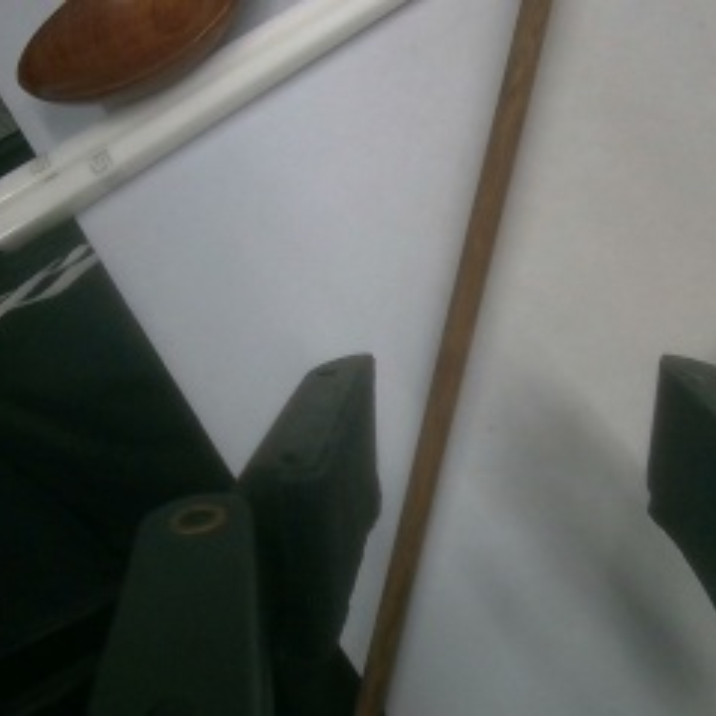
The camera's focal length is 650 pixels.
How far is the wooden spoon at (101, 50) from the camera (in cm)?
14.4
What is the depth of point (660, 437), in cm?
9.6
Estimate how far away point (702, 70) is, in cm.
14.4
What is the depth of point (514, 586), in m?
0.130
